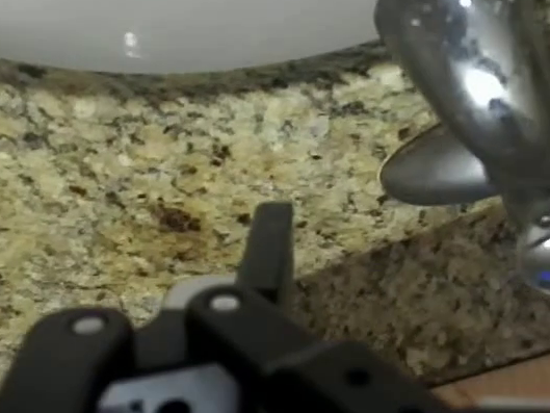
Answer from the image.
Query: which of the spot at (319, 188) and the spot at (130, 291) does the camera see from farther away
Tell me briefly.
Result: The spot at (130, 291) is further.
Query: Compare the depth of the spot at (345, 406) and the spot at (355, 208); which is closer to the camera? Tell me briefly.
Result: The spot at (345, 406), I think.
Query: Does the spot at (488, 27) appear closer to the camera than the spot at (319, 180) in this picture?
Result: Yes.
Query: depth from camera for the spot at (502, 100)
In centimetres, please. Tell me briefly.
Result: I'd say 20.1 centimeters.
